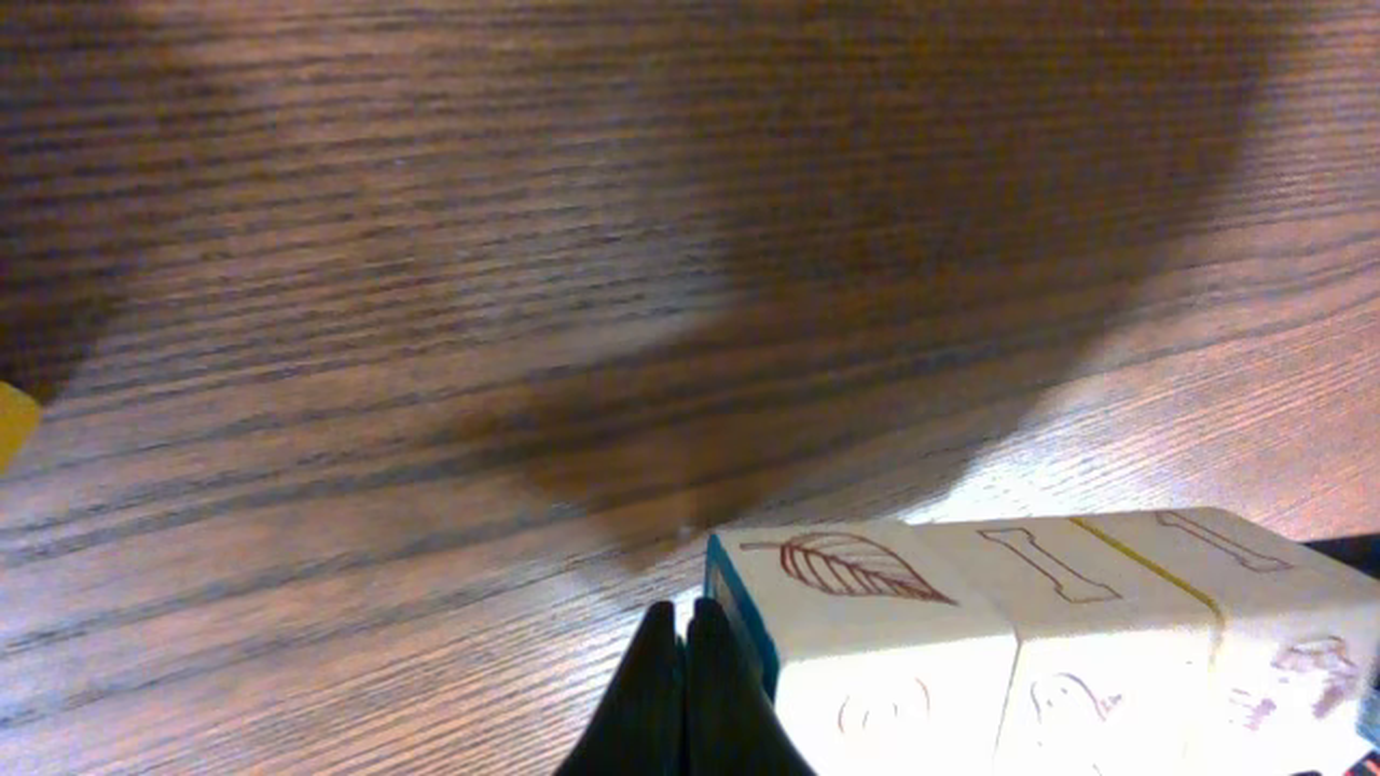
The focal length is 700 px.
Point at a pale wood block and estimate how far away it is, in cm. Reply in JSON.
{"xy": [878, 639], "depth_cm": 7.9}
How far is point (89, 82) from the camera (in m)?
0.060
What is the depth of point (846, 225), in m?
0.103
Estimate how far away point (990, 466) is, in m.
0.143
